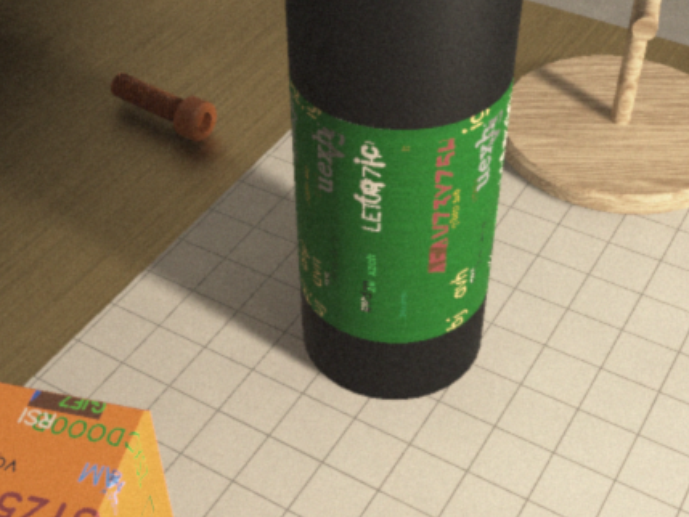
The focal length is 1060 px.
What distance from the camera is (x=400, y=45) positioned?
35.9cm

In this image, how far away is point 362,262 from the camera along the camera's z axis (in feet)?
1.419

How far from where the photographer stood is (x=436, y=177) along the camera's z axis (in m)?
0.400

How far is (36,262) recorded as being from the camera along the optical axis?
56.0 centimetres

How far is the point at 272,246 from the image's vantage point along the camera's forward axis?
56.6cm

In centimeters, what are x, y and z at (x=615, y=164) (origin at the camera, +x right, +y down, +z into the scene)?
(15.1, -5.2, 59.2)

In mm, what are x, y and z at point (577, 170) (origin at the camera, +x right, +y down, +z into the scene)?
(129, -48, 588)

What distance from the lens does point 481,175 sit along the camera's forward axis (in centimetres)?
41.4

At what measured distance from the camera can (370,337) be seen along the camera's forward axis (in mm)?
463

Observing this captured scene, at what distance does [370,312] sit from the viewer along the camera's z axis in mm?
451
